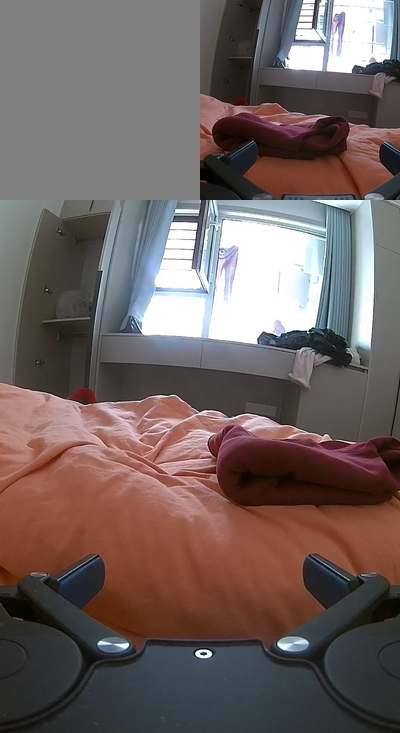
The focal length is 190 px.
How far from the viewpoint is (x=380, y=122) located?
1.83 m

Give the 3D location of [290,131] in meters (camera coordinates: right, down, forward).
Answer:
(-0.017, 0.057, 0.343)

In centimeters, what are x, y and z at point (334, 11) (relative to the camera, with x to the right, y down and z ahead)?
(54.8, -147.4, 289.3)

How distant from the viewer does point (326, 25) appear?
8.680 ft

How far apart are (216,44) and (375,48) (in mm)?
2258

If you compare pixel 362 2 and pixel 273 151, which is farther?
pixel 362 2

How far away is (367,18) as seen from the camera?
276.8 centimetres

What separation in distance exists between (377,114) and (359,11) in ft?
6.19

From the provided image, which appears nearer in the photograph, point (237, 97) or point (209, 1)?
point (209, 1)

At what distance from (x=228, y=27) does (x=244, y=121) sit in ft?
7.63

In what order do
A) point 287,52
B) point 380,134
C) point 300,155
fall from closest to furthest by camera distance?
point 300,155 < point 380,134 < point 287,52

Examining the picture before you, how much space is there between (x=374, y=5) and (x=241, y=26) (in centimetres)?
211.5

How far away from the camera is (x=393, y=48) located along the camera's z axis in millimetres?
2256

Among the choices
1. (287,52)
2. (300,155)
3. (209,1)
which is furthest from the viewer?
(287,52)

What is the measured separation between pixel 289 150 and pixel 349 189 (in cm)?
11.8

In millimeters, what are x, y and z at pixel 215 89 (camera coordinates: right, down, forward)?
(-1055, -124, 2204)

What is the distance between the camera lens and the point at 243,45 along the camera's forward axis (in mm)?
2453

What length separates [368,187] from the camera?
0.25 m

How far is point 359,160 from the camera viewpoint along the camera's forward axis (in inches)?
12.80

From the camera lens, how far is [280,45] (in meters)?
2.58

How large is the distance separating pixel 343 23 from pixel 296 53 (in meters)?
0.95

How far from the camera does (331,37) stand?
2.75 metres

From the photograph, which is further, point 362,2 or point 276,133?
point 362,2
